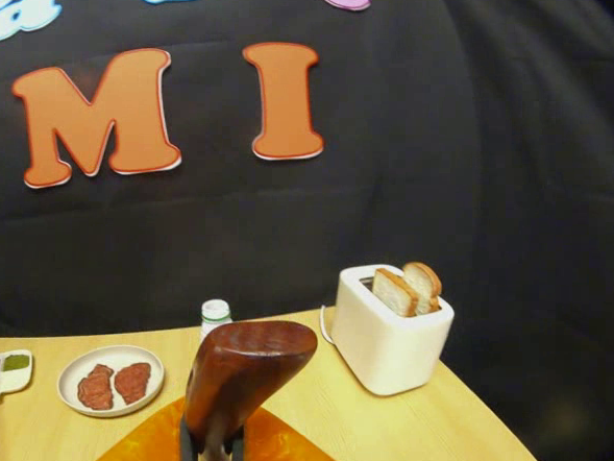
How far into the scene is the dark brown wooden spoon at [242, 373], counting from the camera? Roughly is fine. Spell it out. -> Three inches.
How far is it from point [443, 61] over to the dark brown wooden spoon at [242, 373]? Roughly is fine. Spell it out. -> Thirty-eight inches.
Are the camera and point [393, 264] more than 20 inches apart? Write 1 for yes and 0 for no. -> 1
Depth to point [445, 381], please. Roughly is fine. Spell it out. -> Nineteen inches.
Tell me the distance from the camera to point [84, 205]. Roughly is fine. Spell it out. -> Twenty-four inches.
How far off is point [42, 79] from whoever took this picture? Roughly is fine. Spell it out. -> Nineteen inches.
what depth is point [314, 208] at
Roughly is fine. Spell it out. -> Thirty inches.
